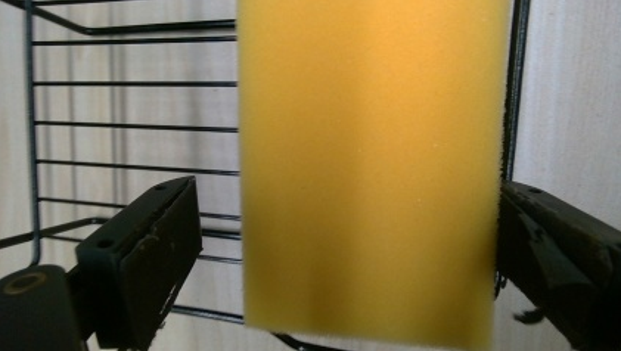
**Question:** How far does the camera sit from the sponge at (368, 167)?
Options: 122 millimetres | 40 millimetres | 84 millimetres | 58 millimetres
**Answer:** 84 millimetres

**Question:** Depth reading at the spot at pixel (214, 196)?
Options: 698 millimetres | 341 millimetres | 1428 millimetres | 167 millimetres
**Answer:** 167 millimetres

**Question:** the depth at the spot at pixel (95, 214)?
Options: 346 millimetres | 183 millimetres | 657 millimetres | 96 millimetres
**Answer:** 183 millimetres

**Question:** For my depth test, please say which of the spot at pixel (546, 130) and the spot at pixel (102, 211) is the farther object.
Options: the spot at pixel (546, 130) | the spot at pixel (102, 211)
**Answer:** the spot at pixel (102, 211)

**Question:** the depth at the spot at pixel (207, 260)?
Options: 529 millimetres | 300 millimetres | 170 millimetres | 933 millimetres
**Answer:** 170 millimetres

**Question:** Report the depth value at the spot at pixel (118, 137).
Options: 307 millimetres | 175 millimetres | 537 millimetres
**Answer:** 175 millimetres

